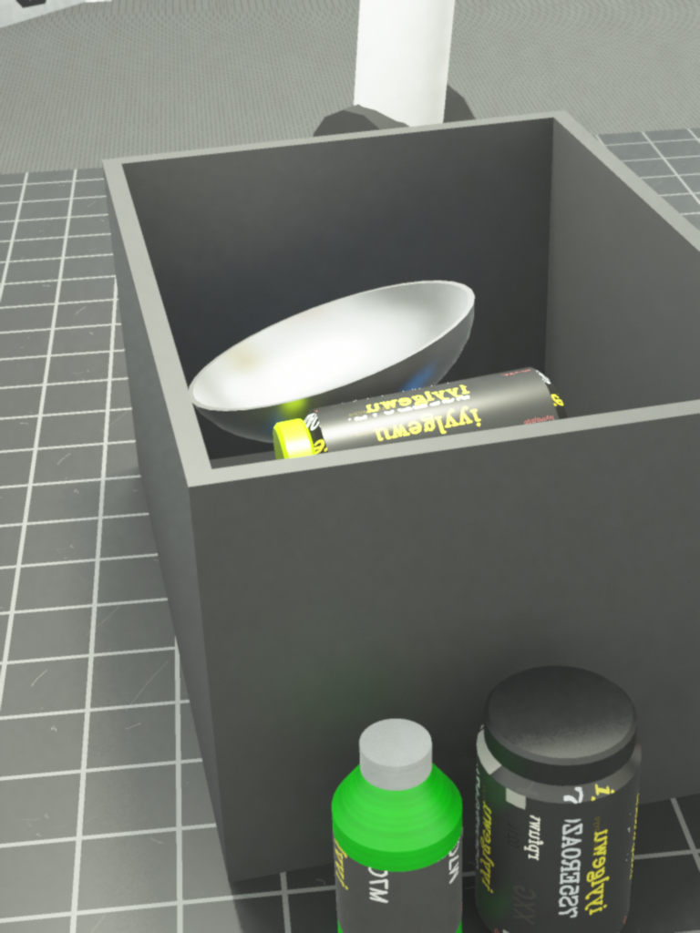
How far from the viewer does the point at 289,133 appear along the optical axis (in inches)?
152.87

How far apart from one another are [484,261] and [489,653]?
1.333 ft

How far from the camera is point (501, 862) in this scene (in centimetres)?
67.0

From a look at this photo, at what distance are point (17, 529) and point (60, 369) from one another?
0.744 feet

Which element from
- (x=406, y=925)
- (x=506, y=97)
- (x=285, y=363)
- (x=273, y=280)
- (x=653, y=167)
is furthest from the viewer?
(x=506, y=97)

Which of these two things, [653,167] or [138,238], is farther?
[653,167]

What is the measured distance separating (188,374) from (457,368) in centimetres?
18.7

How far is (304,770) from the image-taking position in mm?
712

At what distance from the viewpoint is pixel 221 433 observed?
106.2cm

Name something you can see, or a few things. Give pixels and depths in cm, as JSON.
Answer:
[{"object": "jar", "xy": [556, 803], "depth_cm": 63.8}, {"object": "bottle", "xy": [397, 837], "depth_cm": 64.2}]

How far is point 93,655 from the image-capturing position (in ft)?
2.92

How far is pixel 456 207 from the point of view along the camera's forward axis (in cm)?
101.7

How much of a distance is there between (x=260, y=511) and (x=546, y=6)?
14.706 feet

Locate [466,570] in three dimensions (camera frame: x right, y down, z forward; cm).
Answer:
(5.0, 4.5, 67.6)

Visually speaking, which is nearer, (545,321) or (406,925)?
(406,925)

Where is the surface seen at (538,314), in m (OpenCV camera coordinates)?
(0.129, -0.104, 1.071)

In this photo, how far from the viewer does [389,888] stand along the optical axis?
0.65 metres

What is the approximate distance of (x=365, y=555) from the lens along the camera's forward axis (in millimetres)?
660
